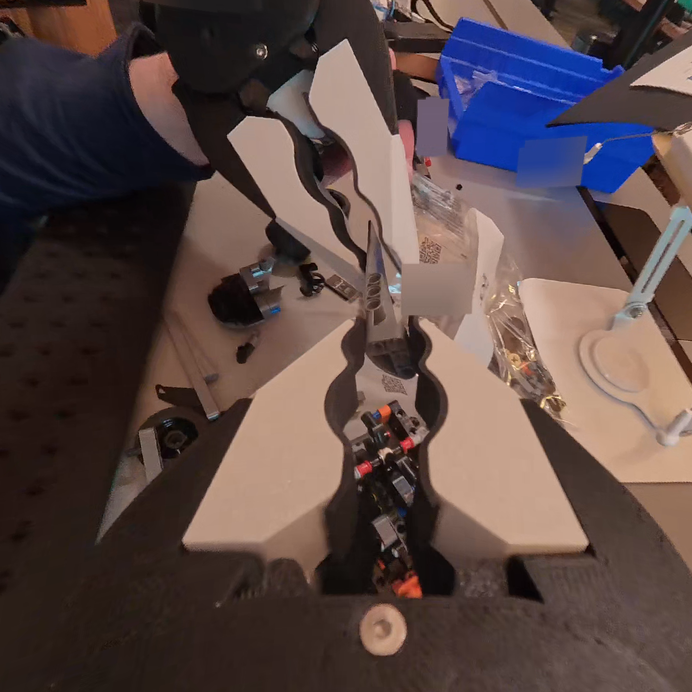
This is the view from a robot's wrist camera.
**What's the depth to the spot at pixel (285, 538), in cm?**
6.5

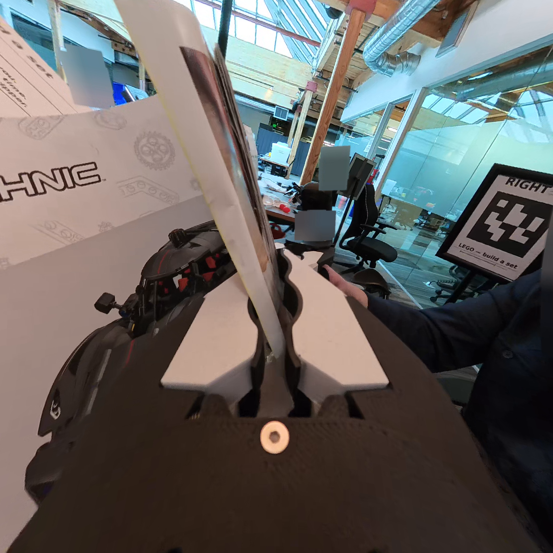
**What's the depth to the instruction booklet at (209, 143), in cm?**
6.9

